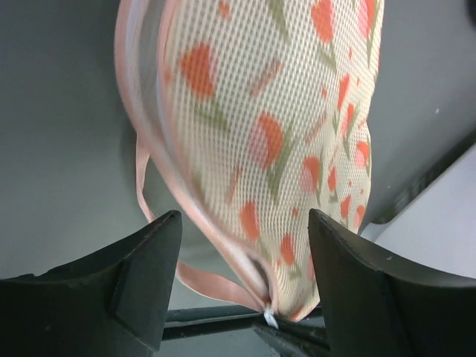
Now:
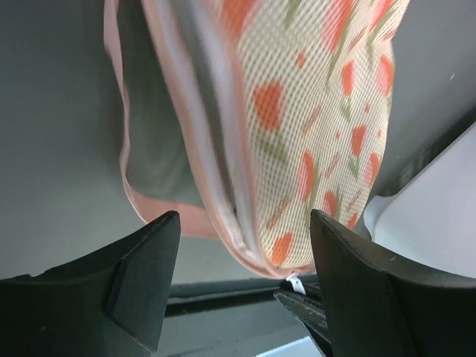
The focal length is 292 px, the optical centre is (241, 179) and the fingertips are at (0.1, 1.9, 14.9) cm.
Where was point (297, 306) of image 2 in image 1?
[270, 339]
